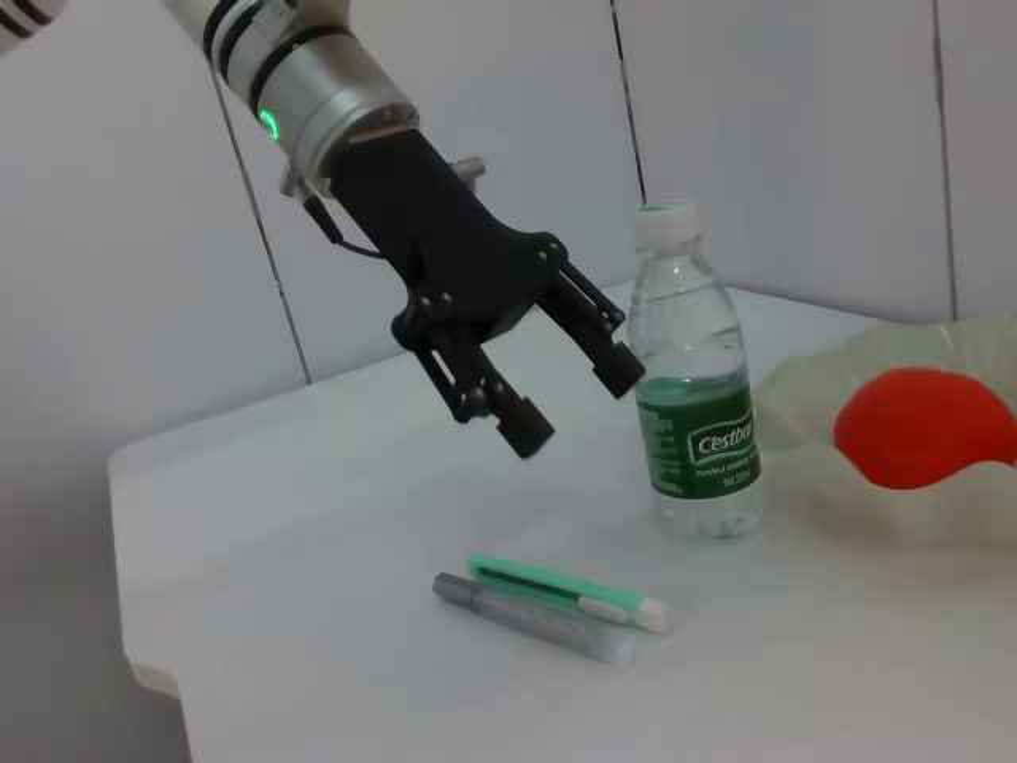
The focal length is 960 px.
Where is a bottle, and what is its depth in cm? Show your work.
Pixel: (695, 399)
Edge pixels: (667, 204), (713, 538)
Span in the image = sqrt((713 - 667)^2 + (538 - 204)^2) = 337 px
Actual span ≈ 17.7 cm
Depth = focal length * actual span / span in the image = 960 * 17.7 / 337 = 50.4 cm
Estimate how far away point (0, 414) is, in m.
0.864
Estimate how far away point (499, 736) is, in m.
0.401
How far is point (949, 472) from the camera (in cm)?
46.7
